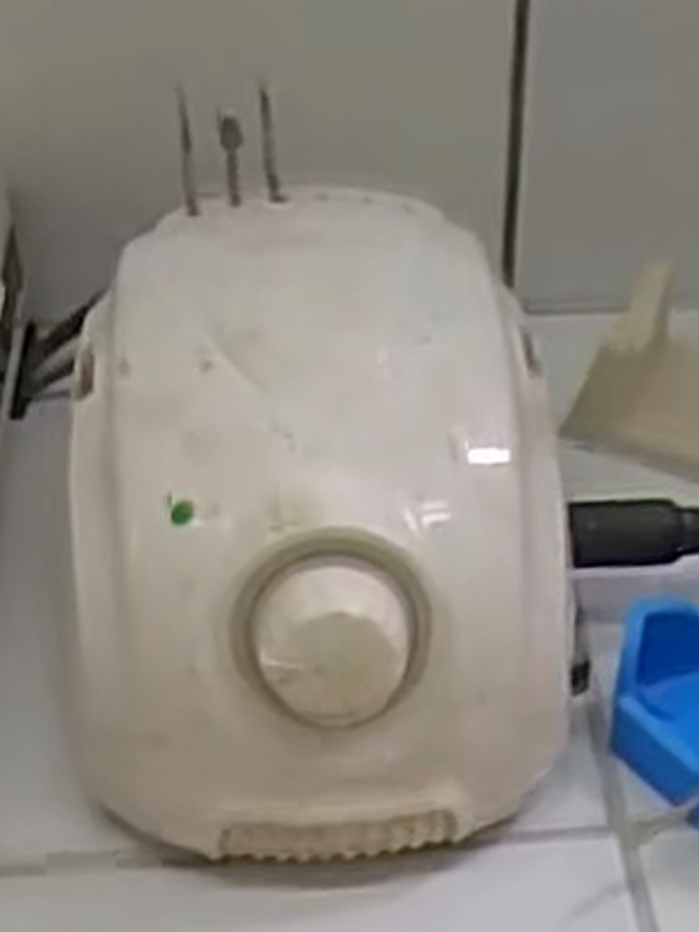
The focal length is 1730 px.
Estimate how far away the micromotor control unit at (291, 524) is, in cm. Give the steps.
Endpoints: (312, 188), (312, 861)
True span ≈ 14.5 cm
Apparent span = 861 - 188 = 673 px
Depth = focal length × true span / apparent span = 1730 × 14.5 / 673 = 37.3 cm
